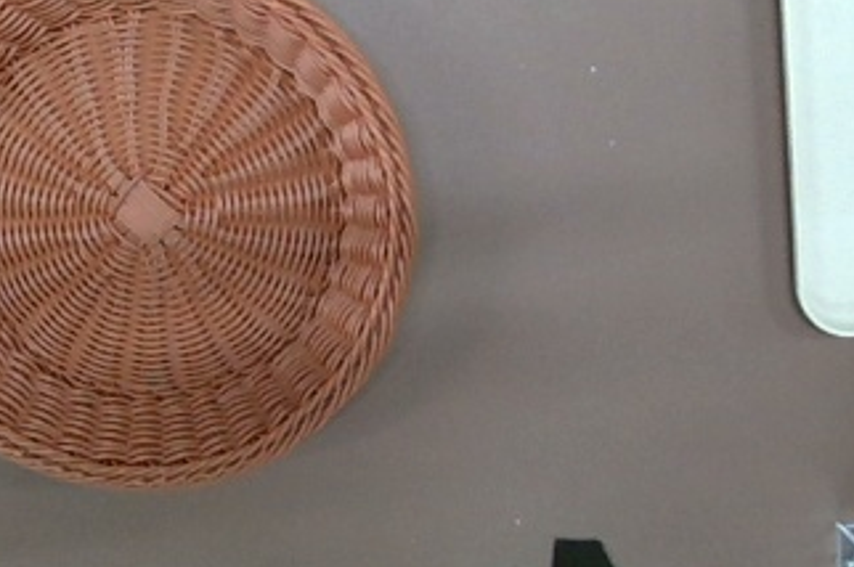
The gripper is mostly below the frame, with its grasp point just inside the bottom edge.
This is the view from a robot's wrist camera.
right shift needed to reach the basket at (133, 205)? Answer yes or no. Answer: no
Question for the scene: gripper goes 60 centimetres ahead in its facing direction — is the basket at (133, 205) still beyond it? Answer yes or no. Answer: no
